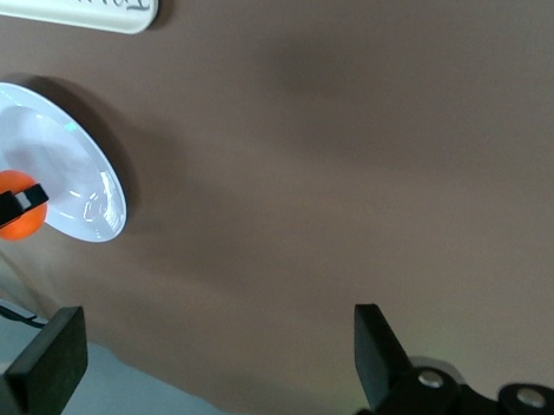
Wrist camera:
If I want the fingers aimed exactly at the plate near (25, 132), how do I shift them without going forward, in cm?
24.8 centimeters left and 3.2 centimeters up in the gripper's own frame.

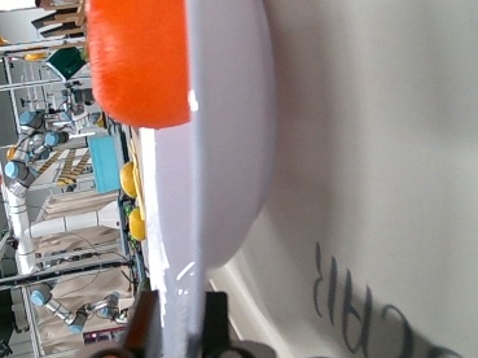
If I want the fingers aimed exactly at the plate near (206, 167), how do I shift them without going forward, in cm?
0.9 centimeters right and 5.6 centimeters up in the gripper's own frame.

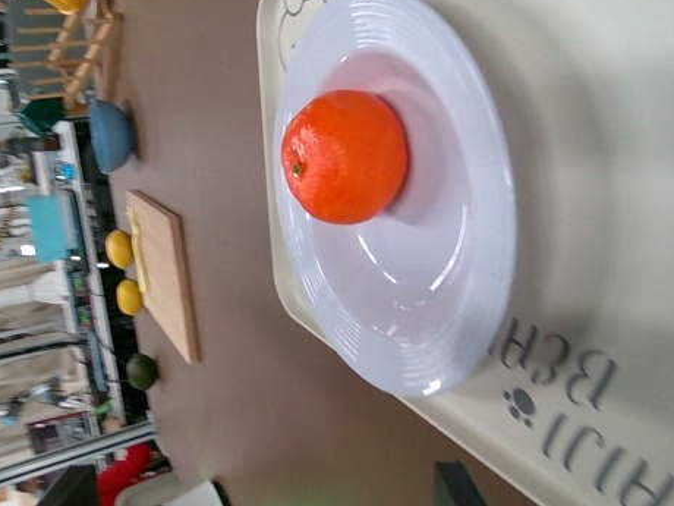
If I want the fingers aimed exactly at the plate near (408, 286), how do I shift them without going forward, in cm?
7.7 centimeters right and 2.3 centimeters up in the gripper's own frame.

